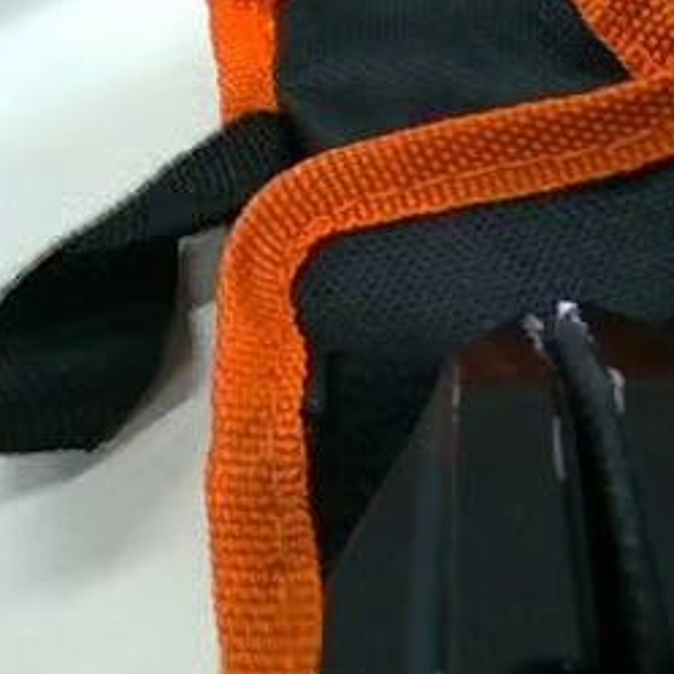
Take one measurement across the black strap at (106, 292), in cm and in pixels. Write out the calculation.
Real size ≈ 1.8 cm
Edges: (56, 247), (165, 345)
Apparent size = √((165 - 56)² + (345 - 247)²) = 147 px
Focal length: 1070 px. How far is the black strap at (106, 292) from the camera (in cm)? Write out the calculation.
Depth = focal length · real size / apparent size = 1070 · 1.8 / 147 = 13.1 cm
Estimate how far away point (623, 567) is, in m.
0.06
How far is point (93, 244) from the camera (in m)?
0.13
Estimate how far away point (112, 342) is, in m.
0.13
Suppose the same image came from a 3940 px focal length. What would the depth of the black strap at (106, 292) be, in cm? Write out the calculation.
Depth = focal length · real size / apparent size = 3940 · 1.8 / 147 = 48.2 cm
